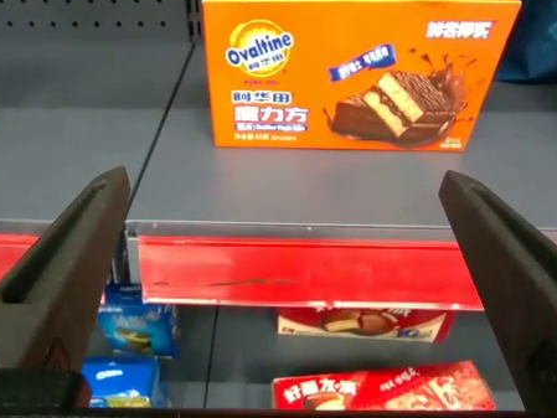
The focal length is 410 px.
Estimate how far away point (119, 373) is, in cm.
47.5
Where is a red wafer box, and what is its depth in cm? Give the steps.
Position in the image: (447, 386)
Edges: (273, 385), (485, 385)
Size in the image = 485 − 273 = 212 px
Actual size ≈ 25.0 cm
Depth = focal length × actual size ÷ size in the image = 410 × 25.0 ÷ 212 = 48.3 cm
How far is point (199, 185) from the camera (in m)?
0.26
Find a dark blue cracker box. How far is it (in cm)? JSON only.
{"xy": [138, 324], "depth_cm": 56.6}
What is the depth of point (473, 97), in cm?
26.0
